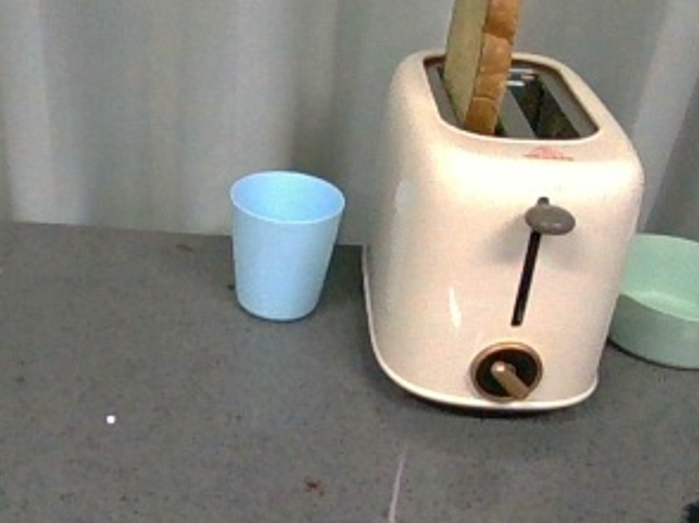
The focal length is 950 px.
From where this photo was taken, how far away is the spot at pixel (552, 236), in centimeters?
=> approximately 50.0 centimeters
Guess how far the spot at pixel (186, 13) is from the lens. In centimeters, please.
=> approximately 69.3 centimeters
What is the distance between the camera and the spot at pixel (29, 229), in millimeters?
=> approximately 750 millimeters
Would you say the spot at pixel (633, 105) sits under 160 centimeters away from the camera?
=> yes
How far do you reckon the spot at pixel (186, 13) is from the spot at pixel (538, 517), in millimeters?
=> approximately 424 millimeters
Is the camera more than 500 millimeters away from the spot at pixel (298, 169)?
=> yes
